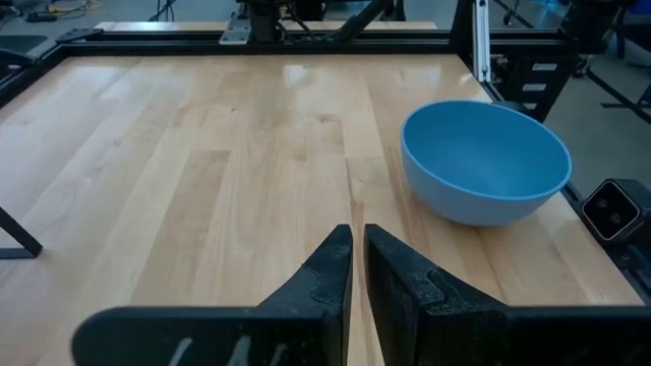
What's the depth of point (377, 245) in this frame? Reply in plain English.
Looking through the camera, point (377, 245) is about 8.8 cm away.
Looking at this photo, is point (150, 131) or point (65, 54) farther from where the picture was taken? Reply in plain English.
In this photo, of point (150, 131) and point (65, 54), the more distant one is point (65, 54).
From the viewpoint of this shot, is point (85, 178) under 21 cm away? Return a boolean.
False
Please tell me the depth of point (20, 57) as seen from the camera. Reply in plain English.
The estimated depth of point (20, 57) from the camera is 52.1 cm.
depth of point (432, 251)
Reply in plain English.
Looking through the camera, point (432, 251) is about 29.9 cm away.
If I drew a straight line from point (150, 131) to point (20, 57), how long would it be? Reply in plain English.
Measured in 3D, the distance from point (150, 131) to point (20, 57) is 30.5 cm.
Along the viewing direction, how far away is point (575, 227)? Reply in plain English.
From the viewpoint of this photo, point (575, 227) is 31.9 cm away.
